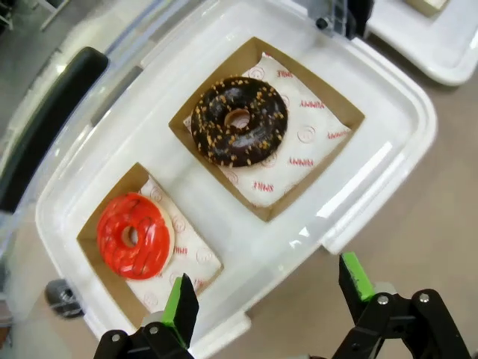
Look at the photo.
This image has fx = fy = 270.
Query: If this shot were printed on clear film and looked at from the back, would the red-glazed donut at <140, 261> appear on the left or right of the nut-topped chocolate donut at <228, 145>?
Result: right
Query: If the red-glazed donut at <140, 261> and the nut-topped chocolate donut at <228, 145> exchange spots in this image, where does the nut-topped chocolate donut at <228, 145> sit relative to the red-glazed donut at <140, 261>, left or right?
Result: left
